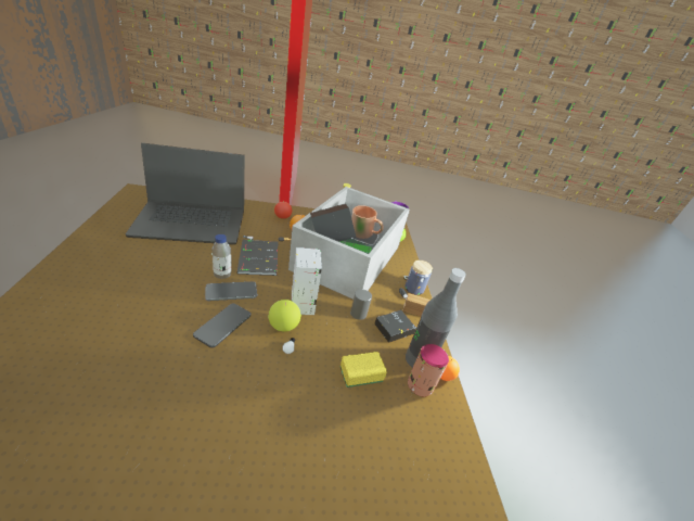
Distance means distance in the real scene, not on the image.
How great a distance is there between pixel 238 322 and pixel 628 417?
204.4 centimetres

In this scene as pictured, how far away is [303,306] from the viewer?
98.2cm

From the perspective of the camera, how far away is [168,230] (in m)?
1.19

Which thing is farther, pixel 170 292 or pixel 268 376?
pixel 170 292

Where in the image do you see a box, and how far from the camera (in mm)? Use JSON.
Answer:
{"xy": [334, 223], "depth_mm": 1077}

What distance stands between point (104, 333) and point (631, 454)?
219.0 centimetres

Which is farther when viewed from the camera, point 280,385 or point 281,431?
point 280,385

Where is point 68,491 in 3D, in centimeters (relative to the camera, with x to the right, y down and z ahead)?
(-46.6, 38.6, 58.5)

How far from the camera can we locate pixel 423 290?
45.33 inches

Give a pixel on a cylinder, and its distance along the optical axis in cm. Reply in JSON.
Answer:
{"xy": [360, 304], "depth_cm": 98.6}

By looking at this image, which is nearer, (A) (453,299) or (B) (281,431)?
(B) (281,431)

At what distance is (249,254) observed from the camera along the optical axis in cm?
116.5

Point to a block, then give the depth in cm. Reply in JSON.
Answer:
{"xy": [414, 304], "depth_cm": 105.7}

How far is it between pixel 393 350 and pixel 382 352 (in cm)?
3.3

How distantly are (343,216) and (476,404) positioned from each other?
122.8cm

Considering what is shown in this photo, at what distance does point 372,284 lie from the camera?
116.3 centimetres

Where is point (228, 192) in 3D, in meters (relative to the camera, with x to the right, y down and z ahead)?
(-0.456, -0.260, 1.344)

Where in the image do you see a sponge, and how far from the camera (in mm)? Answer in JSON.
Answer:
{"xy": [362, 369], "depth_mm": 836}

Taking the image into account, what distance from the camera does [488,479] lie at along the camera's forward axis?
718 millimetres

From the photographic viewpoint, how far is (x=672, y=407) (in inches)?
74.84

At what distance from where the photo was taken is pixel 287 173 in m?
2.55
